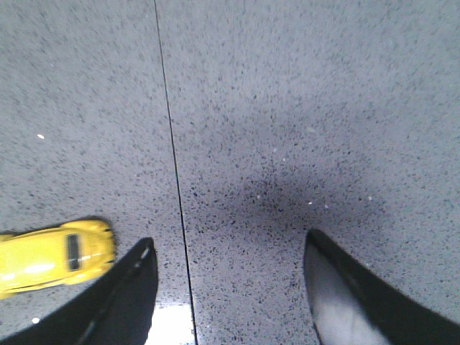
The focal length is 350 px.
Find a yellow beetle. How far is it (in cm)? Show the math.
Pixel: (72, 253)
Edges: (49, 228), (59, 284)
Span in the image = √((59 − 49)² + (284 − 228)²) = 57 px
True span ≈ 4.0 cm
Distance from the camera = focal length × true span / span in the image = 350 × 4.0 / 57 = 24.6 cm
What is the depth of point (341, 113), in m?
0.324
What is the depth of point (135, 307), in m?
0.089
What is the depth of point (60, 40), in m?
0.320
